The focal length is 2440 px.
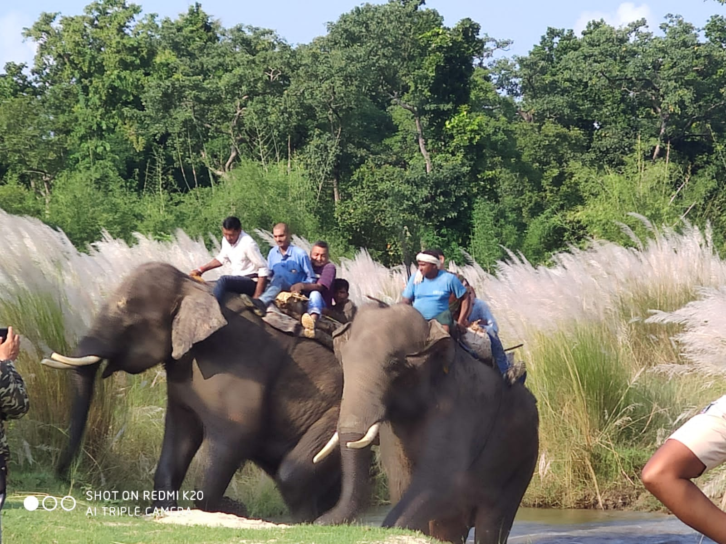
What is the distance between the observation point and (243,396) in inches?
725

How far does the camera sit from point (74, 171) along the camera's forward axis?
257ft

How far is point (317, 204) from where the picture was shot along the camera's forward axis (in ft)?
229

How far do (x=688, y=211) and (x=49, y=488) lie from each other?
43.0 meters

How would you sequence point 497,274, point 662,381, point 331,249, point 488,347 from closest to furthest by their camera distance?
point 488,347 < point 662,381 < point 497,274 < point 331,249

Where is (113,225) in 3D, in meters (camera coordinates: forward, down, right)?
(59.91, -1.13, -6.13)

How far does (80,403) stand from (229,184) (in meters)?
45.8

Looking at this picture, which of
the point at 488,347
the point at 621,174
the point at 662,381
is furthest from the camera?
the point at 621,174

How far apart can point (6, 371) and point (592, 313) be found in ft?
51.8

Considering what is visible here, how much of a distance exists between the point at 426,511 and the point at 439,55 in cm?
5755

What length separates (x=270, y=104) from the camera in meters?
78.9

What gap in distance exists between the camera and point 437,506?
1628 cm

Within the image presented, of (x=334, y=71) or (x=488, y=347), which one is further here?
(x=334, y=71)

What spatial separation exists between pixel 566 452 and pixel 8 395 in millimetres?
12611

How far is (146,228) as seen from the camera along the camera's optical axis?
6162 centimetres

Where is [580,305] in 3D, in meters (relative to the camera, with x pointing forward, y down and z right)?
(25.58, 0.35, 2.27)

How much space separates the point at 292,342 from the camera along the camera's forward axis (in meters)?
19.2

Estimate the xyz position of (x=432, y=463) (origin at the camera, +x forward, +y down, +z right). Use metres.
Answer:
(16.37, 1.28, 0.47)

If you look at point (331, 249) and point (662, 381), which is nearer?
point (662, 381)

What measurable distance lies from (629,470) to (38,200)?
45857 millimetres

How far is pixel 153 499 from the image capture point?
18016mm

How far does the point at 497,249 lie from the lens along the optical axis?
66.2 meters

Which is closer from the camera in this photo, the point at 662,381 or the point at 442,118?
the point at 662,381
